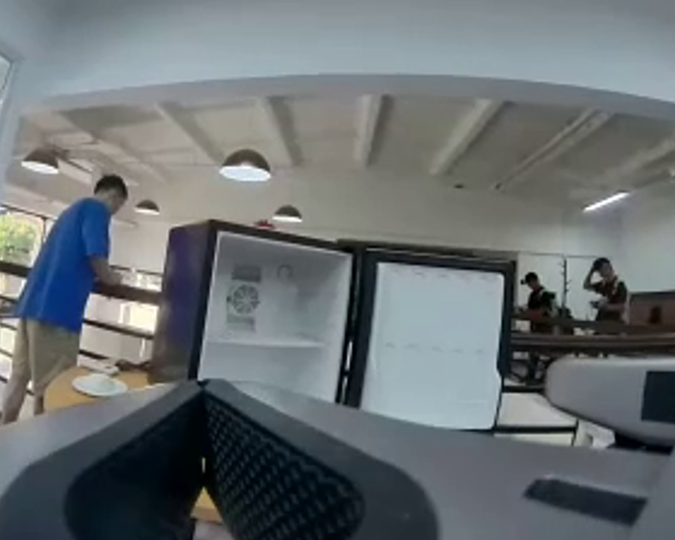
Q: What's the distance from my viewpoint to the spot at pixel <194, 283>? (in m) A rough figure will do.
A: 0.7 m.
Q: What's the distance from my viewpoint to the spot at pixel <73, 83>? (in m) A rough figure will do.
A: 1.7 m.
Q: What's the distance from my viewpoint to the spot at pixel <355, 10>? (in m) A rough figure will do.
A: 1.7 m.
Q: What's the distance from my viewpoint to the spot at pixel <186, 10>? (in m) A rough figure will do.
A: 1.7 m.
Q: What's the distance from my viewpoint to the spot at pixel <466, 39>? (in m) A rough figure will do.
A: 1.6 m.
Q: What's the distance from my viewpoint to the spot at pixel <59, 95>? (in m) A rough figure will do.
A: 1.6 m.
